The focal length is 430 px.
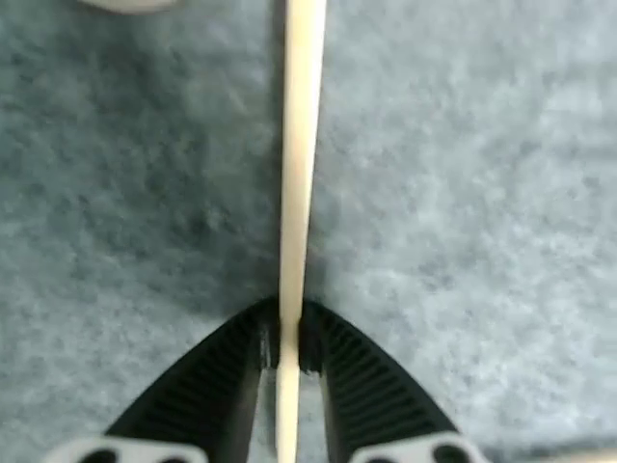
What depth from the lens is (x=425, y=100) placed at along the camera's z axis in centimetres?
9.6

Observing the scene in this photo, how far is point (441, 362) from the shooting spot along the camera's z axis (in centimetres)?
11.6

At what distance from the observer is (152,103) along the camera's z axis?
9.7 cm

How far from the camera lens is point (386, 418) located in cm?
8.4

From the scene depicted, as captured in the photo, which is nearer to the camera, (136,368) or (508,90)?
(508,90)

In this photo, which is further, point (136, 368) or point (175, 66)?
point (136, 368)

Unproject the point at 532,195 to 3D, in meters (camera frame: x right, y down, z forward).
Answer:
(0.049, -0.008, 0.101)

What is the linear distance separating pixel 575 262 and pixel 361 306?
0.053m

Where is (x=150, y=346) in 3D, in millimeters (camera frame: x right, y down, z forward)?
(-46, 31, 119)

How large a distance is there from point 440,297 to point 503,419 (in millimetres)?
42

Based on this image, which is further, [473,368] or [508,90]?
[473,368]

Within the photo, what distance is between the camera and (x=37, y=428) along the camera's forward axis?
0.131 meters

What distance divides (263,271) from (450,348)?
0.053 metres

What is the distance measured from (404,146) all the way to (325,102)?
0.020 metres

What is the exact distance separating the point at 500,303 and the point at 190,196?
8.1 centimetres

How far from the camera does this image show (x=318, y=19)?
0.089 m

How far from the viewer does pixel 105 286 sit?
0.374ft

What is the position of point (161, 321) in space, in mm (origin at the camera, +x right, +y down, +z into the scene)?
(-42, 24, 117)

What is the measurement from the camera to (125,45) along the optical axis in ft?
0.305

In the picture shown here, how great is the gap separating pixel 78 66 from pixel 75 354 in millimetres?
76

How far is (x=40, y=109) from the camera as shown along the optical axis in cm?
9.8
